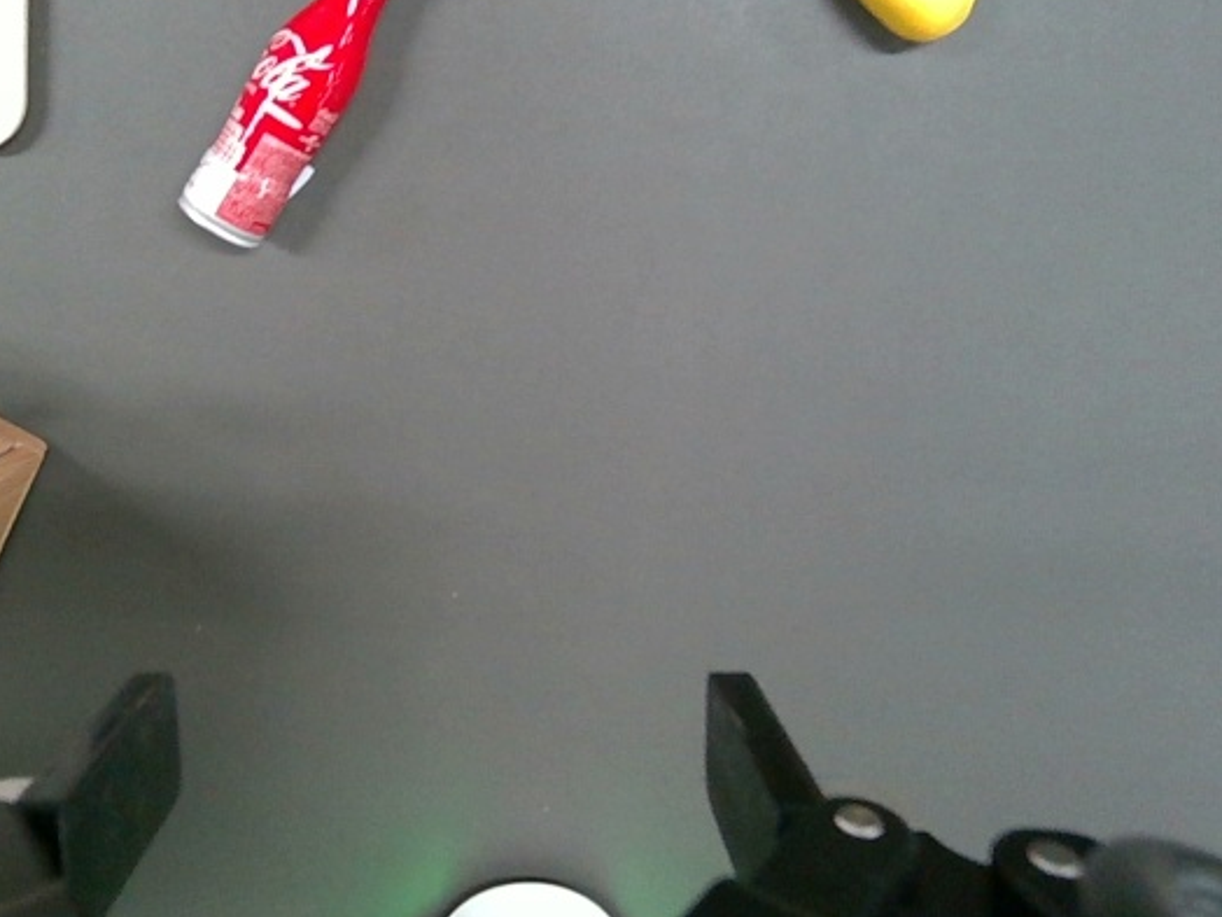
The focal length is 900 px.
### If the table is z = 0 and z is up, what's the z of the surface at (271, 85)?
5.7 cm.

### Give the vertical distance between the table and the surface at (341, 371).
0.0 cm.

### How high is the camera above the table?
55.9 cm.

